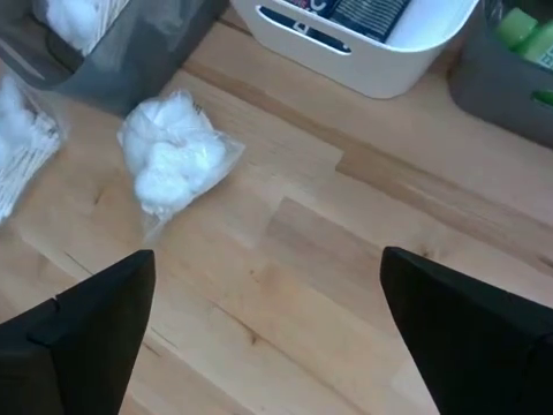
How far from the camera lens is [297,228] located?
250 millimetres

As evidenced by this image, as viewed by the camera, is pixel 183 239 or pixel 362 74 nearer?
pixel 362 74

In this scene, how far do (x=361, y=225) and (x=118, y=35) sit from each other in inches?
7.19

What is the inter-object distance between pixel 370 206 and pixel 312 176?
0.136 ft

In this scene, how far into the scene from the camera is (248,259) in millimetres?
254

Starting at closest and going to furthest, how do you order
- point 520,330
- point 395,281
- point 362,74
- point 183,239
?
point 520,330
point 395,281
point 362,74
point 183,239

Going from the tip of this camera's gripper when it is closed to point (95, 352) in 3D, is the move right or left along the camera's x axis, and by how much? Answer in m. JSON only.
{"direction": "left", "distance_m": 0.035}

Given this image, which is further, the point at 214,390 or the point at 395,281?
the point at 214,390

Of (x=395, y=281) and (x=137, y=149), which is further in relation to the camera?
(x=137, y=149)

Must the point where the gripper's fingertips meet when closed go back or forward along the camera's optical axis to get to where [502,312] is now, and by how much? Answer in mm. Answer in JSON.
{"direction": "back", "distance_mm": 39}

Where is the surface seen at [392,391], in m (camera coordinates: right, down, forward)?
(0.070, 0.111, 0.233)

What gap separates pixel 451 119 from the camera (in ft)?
0.80

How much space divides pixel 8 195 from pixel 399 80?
30.2 centimetres

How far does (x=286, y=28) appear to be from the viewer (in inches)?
8.31

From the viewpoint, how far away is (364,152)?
0.815 ft

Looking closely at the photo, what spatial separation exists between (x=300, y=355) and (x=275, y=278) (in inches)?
2.01

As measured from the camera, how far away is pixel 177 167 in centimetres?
22.8

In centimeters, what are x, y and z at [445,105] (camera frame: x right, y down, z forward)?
(10.5, -6.4, 24.4)

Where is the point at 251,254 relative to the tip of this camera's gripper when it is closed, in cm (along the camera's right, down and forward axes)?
(-1.8, 1.3, 14.4)

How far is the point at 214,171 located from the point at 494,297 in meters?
0.17

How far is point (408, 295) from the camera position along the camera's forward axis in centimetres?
9.7

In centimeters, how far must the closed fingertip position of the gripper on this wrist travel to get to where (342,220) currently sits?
14.3

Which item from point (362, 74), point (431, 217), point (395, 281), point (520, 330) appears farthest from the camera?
point (431, 217)

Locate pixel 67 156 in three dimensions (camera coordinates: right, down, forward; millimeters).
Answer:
(-166, -41, 282)

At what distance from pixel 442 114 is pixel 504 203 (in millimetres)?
64

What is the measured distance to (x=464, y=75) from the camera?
20.8 centimetres

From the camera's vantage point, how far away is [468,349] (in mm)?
77
